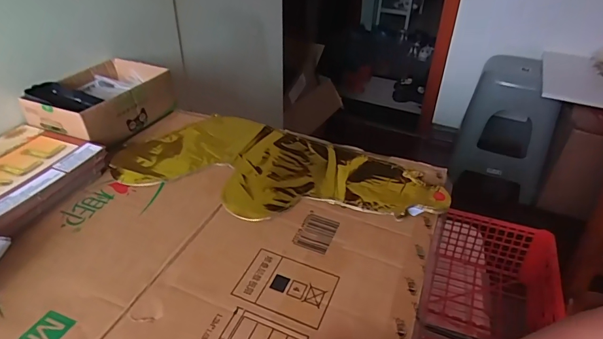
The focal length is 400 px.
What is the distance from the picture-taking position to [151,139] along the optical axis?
0.627m

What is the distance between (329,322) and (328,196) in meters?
0.179

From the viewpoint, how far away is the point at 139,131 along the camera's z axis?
2.104 feet

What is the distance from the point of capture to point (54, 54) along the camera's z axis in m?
0.657

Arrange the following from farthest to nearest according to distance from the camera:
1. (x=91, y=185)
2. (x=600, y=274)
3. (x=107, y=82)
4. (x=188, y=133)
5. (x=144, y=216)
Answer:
(x=600, y=274) → (x=107, y=82) → (x=188, y=133) → (x=91, y=185) → (x=144, y=216)

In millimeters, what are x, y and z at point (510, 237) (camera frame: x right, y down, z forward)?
(466, 152, 895)

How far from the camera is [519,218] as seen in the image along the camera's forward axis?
1.928 meters

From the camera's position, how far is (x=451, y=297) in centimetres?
87.3

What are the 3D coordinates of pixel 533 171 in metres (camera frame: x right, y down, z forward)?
(1.081, 0.011, 1.872)

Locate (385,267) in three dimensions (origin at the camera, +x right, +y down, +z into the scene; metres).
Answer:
(0.090, 0.105, 0.429)

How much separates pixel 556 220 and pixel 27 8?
83.76 inches

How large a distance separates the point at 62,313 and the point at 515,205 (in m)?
1.990

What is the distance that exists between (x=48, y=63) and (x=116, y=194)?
0.305m

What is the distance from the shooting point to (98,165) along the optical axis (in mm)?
542

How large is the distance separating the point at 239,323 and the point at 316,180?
0.726ft

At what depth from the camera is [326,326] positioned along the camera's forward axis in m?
0.367

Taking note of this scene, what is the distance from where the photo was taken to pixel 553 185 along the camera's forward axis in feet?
6.095

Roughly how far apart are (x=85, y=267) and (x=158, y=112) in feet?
1.092

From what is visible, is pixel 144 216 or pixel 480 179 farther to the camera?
pixel 480 179

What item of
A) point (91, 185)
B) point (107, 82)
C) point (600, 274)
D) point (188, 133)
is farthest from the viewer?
point (600, 274)

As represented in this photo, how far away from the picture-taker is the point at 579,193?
1.846 metres

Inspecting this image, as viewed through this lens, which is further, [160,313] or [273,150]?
[273,150]

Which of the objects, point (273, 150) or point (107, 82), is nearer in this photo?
point (273, 150)
